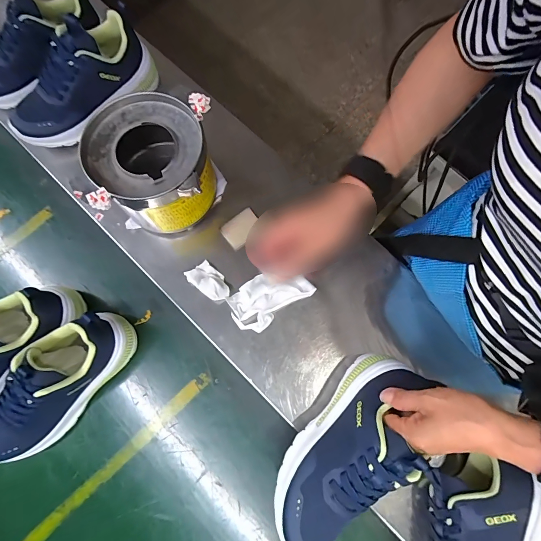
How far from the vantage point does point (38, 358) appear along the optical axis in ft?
1.21

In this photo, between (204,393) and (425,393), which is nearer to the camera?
(425,393)

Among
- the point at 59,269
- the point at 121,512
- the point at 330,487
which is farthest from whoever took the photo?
the point at 59,269

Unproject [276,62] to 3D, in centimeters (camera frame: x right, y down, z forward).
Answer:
(2.8, -88.4, 139.5)

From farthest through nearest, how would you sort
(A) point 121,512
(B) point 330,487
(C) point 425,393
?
(A) point 121,512
(B) point 330,487
(C) point 425,393

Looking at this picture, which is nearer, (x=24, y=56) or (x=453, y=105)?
(x=453, y=105)

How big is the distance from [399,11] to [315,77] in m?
0.43

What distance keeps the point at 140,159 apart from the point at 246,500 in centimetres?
47.1

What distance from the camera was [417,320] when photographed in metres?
0.48

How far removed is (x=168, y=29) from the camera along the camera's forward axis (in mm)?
1267

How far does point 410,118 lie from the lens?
32.6 cm

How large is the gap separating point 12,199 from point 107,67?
0.822 feet

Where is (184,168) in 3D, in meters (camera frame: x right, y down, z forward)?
(-0.100, -0.119, 0.382)

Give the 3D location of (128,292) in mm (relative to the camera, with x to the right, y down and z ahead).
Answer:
(-204, 32, 467)

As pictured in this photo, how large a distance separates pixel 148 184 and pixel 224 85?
117.8cm

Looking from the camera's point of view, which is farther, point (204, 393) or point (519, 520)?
point (204, 393)

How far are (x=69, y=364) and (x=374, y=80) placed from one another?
1.48 meters

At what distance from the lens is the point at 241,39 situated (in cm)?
136.4

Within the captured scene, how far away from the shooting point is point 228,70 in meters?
1.35

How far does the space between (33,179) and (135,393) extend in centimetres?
36.9

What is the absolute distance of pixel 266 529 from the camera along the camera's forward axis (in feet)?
1.29

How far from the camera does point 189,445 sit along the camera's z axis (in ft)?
1.40

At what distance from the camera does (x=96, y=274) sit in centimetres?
46.8
